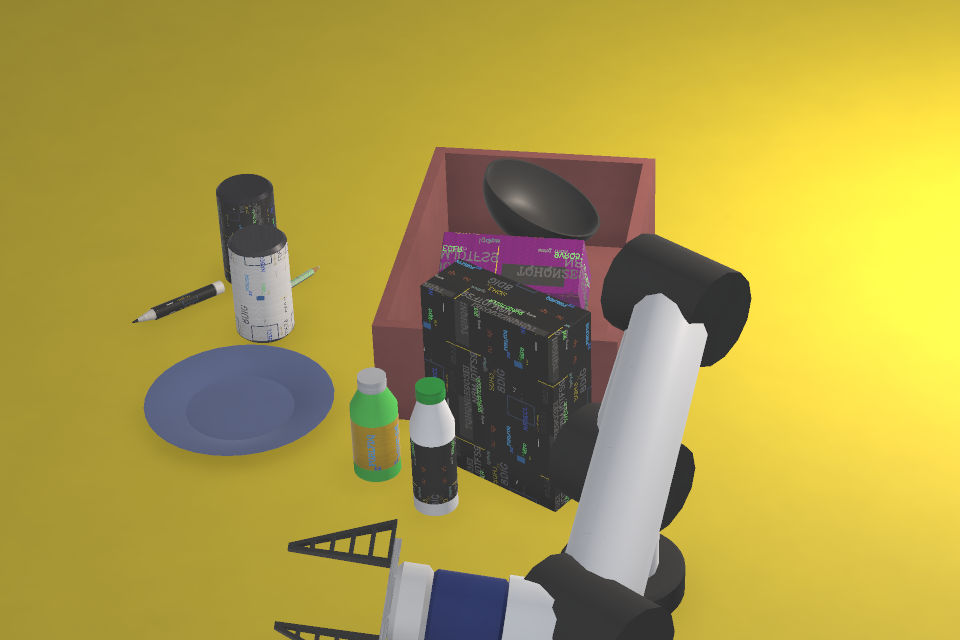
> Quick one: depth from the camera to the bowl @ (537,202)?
9 feet
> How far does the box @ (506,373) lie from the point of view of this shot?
8 feet
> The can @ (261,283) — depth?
9 feet
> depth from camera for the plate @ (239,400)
9 feet
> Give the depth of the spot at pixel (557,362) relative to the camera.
8 feet
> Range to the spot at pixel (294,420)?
9 feet
